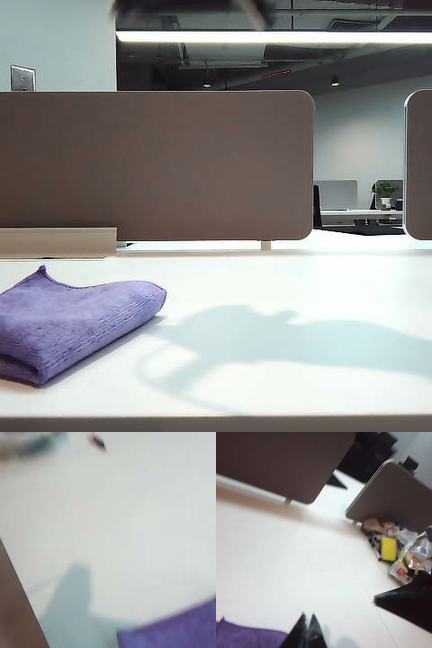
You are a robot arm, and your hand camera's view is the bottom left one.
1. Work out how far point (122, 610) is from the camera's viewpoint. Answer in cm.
I'd say 41 centimeters.
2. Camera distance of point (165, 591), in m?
Around 0.39 meters.
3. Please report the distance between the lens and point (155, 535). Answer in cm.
Roughly 45 centimeters from the viewpoint.
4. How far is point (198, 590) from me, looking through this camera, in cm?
Depth: 38 centimeters.
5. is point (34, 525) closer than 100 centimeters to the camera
yep
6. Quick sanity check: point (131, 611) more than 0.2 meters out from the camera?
yep
